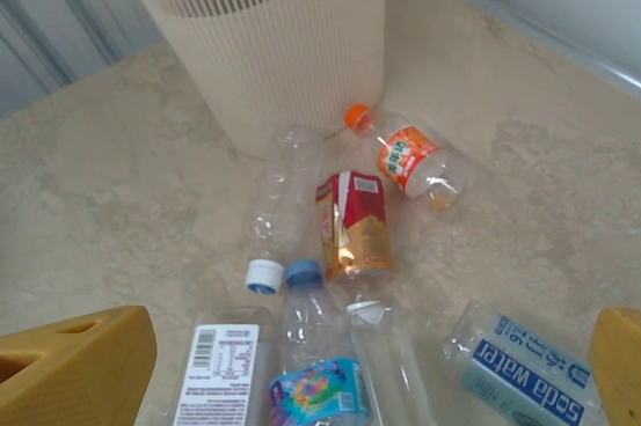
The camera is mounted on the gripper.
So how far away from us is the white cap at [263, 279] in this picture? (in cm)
38.6 cm.
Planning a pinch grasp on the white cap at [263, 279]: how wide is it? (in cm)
3.0 cm.
